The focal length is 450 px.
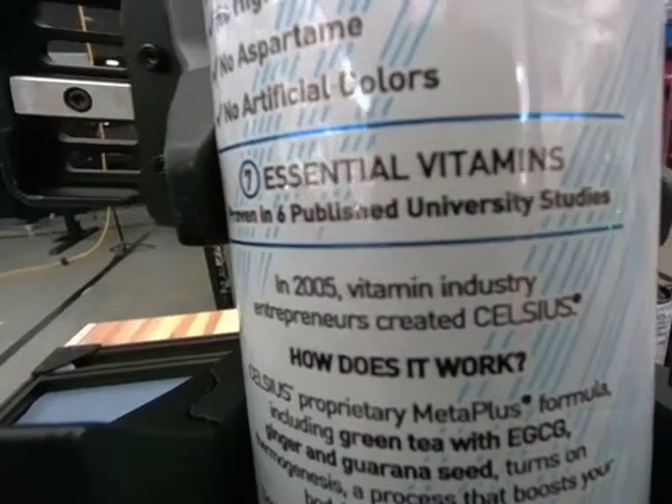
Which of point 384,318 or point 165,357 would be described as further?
point 165,357

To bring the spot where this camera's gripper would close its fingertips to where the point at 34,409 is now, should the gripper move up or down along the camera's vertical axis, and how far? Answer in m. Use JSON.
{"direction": "down", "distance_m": 0.162}

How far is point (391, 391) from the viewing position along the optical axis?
0.158 ft

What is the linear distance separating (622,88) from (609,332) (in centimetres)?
2.6

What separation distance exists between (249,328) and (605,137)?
0.05m

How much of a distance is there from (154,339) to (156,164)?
0.56 metres

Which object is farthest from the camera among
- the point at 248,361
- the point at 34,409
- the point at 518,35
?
the point at 34,409

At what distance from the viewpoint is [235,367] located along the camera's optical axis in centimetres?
7.8

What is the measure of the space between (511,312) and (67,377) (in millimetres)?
664

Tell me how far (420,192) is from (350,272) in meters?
0.01

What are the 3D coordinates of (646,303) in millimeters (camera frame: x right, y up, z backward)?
(37, -6, -50)

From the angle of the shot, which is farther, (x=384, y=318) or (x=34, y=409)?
(x=34, y=409)

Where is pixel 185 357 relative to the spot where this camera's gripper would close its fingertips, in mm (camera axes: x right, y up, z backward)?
(-219, -120, -513)

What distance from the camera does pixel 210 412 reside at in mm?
64

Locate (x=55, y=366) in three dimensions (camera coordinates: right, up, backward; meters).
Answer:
(-0.357, -0.146, -0.612)

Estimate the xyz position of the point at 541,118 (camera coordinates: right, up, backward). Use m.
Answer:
(0.020, 0.013, -0.043)

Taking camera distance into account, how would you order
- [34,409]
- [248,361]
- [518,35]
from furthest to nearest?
[34,409]
[248,361]
[518,35]

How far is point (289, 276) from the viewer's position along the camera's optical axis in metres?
0.05

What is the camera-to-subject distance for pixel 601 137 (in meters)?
0.04

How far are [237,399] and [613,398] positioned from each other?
1.97 inches

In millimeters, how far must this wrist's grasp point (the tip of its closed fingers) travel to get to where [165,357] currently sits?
594

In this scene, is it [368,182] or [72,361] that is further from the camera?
[72,361]

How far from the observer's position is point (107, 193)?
0.17 m

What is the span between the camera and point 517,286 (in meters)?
0.04

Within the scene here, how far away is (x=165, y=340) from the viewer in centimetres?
65.8

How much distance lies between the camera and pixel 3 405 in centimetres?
55.4

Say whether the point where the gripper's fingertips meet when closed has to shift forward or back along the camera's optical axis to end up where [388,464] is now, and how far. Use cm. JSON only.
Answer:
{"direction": "back", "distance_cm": 5.8}
